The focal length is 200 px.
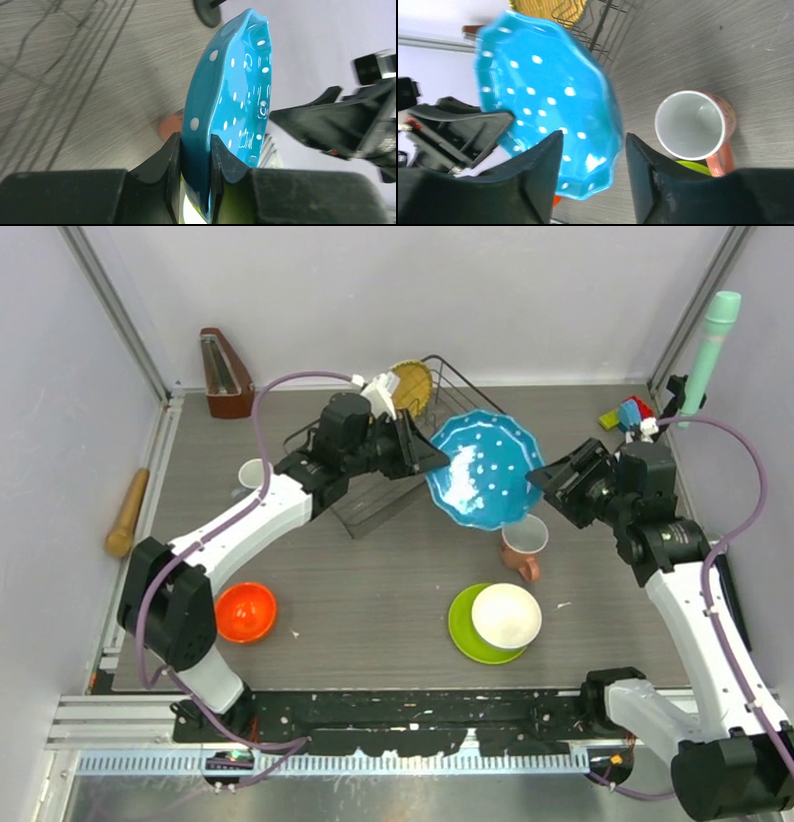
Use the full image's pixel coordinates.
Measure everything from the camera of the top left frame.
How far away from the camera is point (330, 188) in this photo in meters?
0.032

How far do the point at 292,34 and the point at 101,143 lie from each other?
22.38 inches

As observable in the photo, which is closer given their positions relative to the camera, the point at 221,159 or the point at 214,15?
the point at 221,159

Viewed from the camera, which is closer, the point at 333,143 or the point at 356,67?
the point at 333,143

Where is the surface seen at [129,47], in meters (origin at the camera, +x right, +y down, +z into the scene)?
(-0.131, -0.125, 0.384)

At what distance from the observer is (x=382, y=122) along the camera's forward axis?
224 millimetres

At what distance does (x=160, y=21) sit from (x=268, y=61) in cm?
30.6

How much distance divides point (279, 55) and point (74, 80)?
1.835 feet

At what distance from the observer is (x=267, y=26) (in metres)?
0.191

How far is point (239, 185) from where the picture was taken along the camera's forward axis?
4.4cm

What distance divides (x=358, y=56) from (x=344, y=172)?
0.637 m

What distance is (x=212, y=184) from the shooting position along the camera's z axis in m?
0.107

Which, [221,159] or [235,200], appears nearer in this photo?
[235,200]

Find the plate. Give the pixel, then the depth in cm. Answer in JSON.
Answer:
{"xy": [233, 93], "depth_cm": 20.2}

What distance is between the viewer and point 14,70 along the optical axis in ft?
0.845

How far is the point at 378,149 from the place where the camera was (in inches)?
9.50

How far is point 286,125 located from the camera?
0.831 ft

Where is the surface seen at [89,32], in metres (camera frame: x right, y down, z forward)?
(-0.182, -0.134, 0.333)
